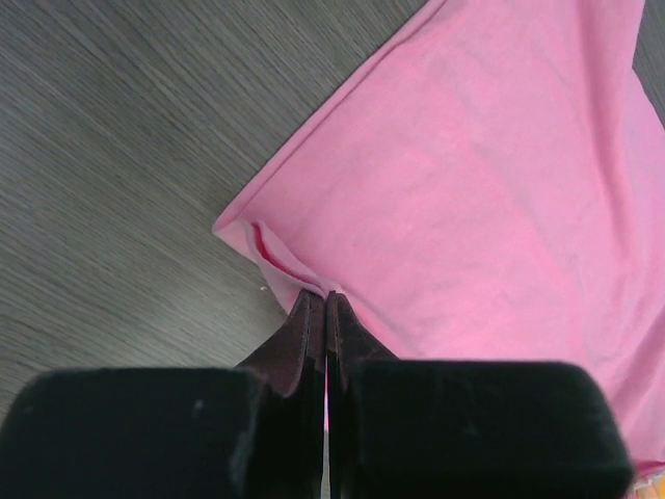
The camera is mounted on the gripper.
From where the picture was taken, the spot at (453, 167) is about 10.7 inches away.
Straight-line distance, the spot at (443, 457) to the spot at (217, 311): 8.6 inches.
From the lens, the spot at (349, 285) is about 10.4 inches away.
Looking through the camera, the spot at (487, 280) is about 12.2 inches away.
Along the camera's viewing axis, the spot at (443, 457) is 1.2 inches out.
